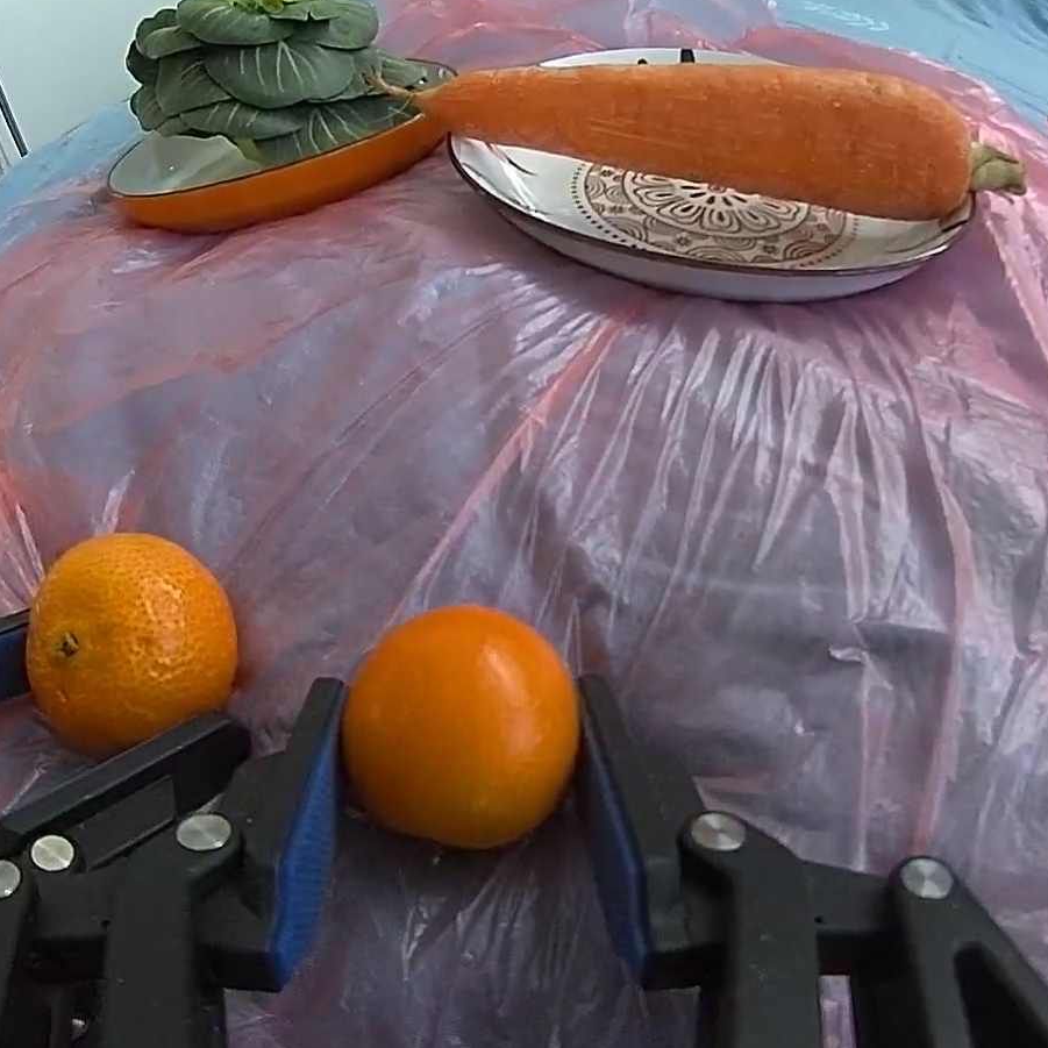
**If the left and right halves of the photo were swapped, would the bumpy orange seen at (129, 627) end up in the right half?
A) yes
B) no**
A) yes

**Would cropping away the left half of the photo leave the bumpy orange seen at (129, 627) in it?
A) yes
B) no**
B) no

